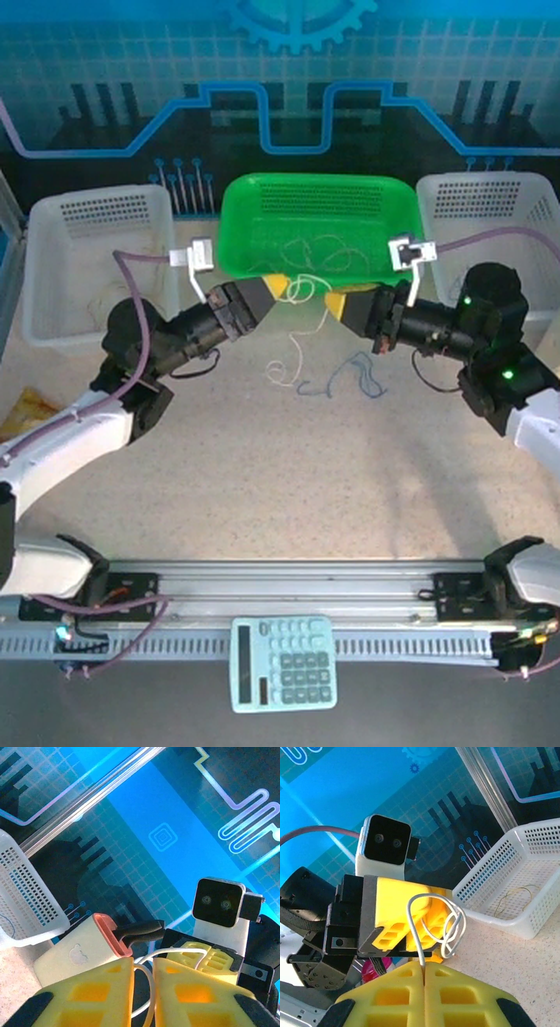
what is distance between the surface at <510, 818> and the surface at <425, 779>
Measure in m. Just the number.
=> 0.332
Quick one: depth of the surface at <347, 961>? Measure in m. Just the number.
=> 0.286
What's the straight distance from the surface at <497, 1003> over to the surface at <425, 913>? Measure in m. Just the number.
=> 0.079
